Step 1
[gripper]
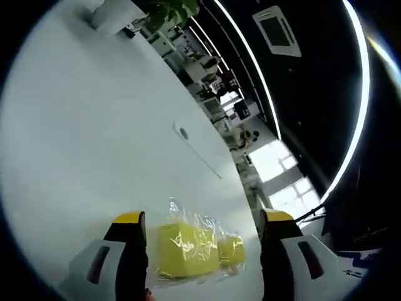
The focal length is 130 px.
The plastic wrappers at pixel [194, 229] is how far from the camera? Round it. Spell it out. Fifteen centimetres.
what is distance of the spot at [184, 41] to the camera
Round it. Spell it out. Three hundred ninety-one centimetres.
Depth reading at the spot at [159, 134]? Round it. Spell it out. Twenty-eight centimetres.
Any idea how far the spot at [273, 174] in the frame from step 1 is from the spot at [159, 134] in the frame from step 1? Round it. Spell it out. Five hundred thirty-one centimetres.
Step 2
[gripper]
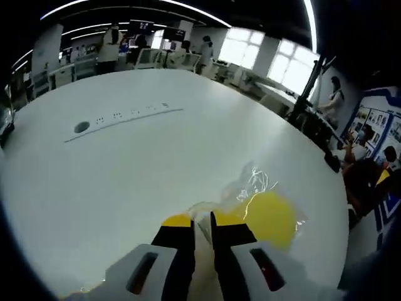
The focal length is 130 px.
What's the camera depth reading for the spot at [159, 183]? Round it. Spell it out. Sixteen centimetres.
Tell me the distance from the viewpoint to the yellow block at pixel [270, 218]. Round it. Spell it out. Eleven centimetres.
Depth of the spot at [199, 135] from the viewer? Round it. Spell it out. Twenty-five centimetres.
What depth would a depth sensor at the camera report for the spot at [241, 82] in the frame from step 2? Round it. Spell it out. Four hundred thirty-three centimetres.
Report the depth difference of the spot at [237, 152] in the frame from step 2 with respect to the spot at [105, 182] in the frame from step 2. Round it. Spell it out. Eleven centimetres.
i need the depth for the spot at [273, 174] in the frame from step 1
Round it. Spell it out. Four hundred sixty-five centimetres.
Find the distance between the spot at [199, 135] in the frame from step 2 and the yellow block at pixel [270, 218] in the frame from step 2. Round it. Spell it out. Nineteen centimetres.
